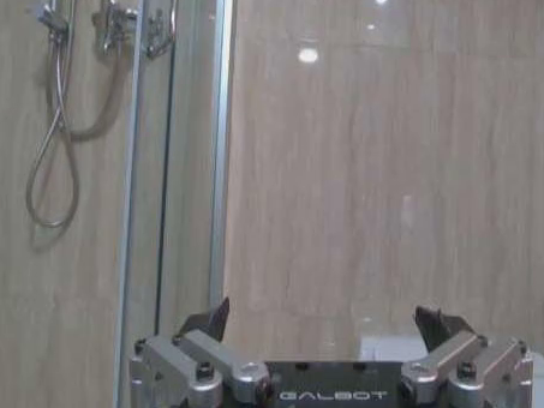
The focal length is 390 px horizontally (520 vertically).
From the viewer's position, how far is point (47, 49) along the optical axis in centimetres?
119.3

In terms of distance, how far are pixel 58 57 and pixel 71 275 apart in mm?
463

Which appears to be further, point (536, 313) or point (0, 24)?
point (0, 24)

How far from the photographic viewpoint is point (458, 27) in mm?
1108

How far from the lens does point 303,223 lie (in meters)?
1.106

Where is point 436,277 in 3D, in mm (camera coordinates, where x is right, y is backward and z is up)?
(455, -1059, -156)

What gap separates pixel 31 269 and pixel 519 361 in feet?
4.138

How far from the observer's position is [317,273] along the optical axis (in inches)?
42.92

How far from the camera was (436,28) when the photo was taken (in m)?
1.113

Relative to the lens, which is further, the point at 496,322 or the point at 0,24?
the point at 0,24

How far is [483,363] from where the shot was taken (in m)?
0.133

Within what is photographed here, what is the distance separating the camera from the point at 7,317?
114.1cm

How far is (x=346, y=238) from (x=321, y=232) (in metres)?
0.072

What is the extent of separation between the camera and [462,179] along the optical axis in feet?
3.523

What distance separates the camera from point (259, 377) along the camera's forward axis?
128 mm

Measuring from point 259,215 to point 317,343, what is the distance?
1.019 ft

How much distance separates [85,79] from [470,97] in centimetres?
111.5

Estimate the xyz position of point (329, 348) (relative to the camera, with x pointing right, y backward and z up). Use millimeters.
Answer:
(155, -1063, -297)

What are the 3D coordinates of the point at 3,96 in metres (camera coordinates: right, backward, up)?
(-0.772, -1.195, 0.232)

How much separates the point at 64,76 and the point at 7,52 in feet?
0.603
